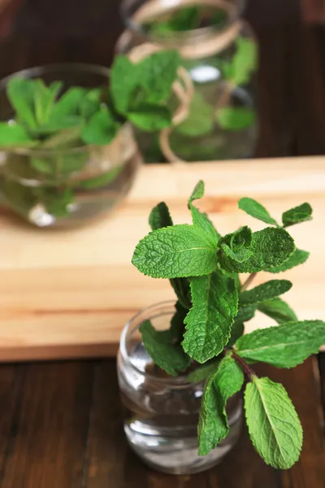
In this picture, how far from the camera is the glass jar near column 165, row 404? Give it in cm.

54.4 cm

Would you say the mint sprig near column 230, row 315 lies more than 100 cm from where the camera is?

no

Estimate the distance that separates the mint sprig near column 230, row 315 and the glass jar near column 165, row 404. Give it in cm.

7.2 cm

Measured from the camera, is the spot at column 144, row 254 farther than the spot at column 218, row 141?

no

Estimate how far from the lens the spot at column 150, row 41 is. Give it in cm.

77.2 cm

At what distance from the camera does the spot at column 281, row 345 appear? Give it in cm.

51.9 cm

